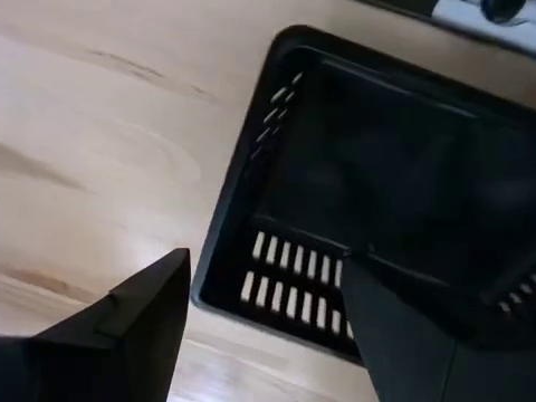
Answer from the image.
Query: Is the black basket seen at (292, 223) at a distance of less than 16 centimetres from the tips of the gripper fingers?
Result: yep
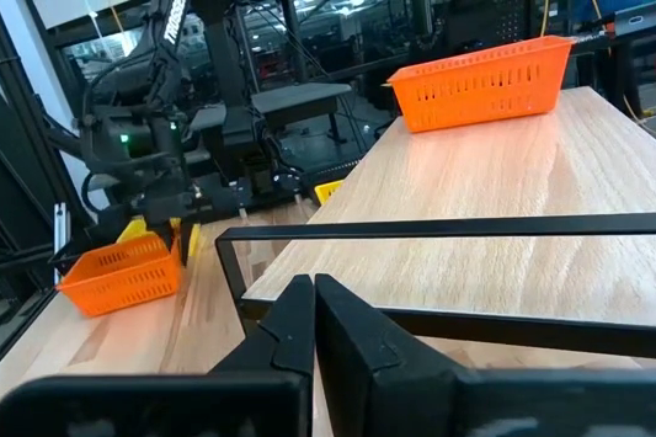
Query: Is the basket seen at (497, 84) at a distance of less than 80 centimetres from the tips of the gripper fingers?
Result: yep
